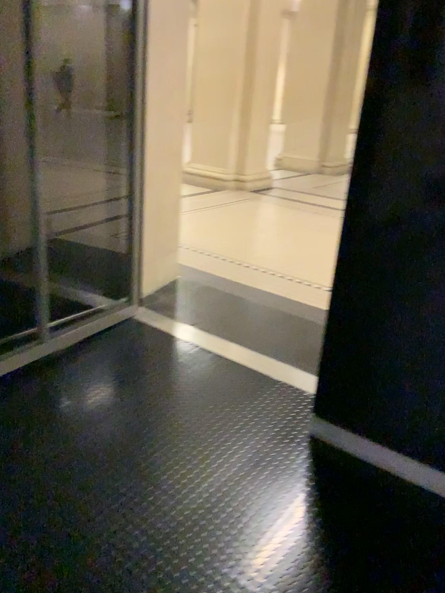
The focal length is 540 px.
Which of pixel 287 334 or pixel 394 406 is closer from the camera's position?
pixel 394 406

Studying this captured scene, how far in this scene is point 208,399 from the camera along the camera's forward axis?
8.36 feet

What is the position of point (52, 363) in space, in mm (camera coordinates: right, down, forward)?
(-872, 342, 2787)

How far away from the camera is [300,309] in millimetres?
3553

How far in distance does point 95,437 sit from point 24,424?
31 centimetres

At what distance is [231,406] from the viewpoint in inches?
98.3

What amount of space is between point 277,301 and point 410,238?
182 cm

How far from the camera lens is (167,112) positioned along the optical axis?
10.9 ft

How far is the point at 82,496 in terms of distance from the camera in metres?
1.96

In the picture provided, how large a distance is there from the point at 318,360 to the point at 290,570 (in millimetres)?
835

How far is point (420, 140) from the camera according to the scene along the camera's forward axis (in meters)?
1.77

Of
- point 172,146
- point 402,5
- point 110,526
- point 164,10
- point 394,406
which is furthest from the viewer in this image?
point 172,146

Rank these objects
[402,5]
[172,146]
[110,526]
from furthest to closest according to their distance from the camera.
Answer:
[172,146] > [110,526] > [402,5]

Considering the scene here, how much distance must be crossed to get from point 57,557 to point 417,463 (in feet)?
4.27

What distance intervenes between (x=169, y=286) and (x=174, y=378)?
3.96 feet

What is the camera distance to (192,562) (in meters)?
1.74

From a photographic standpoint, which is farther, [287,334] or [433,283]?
[287,334]

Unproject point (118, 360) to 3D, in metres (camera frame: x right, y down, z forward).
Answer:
(-0.54, 0.33, 2.83)

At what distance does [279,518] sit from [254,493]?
14 cm

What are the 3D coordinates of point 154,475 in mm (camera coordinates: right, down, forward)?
(-257, 677, 2076)

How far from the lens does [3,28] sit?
7.26 feet

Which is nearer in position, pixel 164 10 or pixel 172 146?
pixel 164 10

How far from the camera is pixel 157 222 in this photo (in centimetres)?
354
